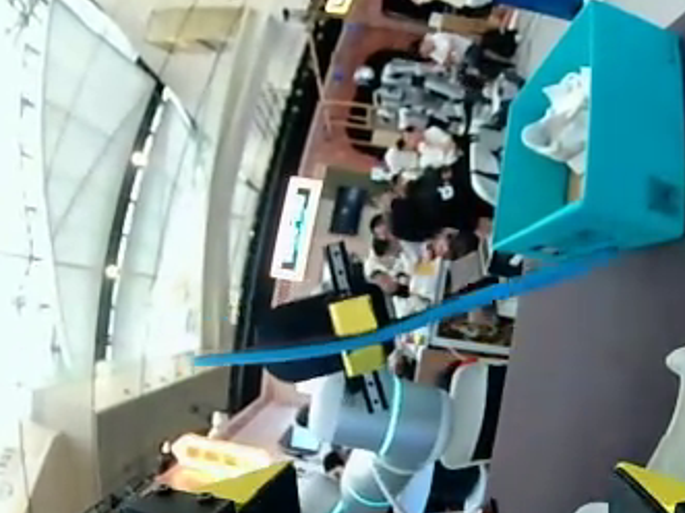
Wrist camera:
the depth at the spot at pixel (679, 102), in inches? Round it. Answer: 16in or so.
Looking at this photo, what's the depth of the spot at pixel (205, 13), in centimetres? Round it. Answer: It's about 580cm away.
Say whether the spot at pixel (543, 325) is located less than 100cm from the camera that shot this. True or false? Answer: True.
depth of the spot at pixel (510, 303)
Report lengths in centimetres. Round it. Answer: Approximately 238cm.
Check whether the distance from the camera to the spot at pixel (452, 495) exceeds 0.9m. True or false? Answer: True.
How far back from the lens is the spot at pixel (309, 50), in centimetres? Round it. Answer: Around 724cm.
